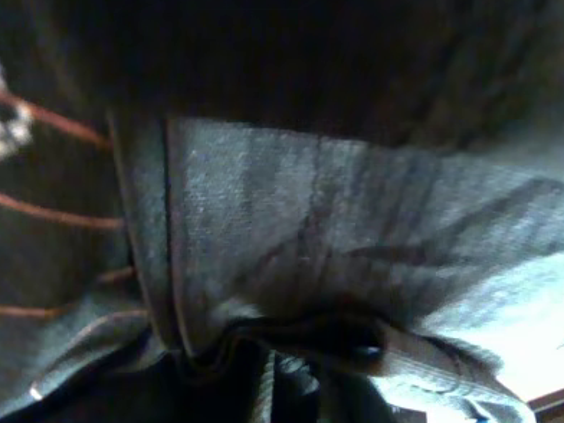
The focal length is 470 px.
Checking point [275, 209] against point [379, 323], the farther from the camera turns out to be point [379, 323].
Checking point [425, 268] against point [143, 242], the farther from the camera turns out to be point [425, 268].
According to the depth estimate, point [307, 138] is sixty-one millimetres from the camera.
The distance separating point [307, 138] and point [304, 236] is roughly eighteen millimetres.
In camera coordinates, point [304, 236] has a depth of seventy-two millimetres.
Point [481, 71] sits fifty-nine millimetres from the camera.
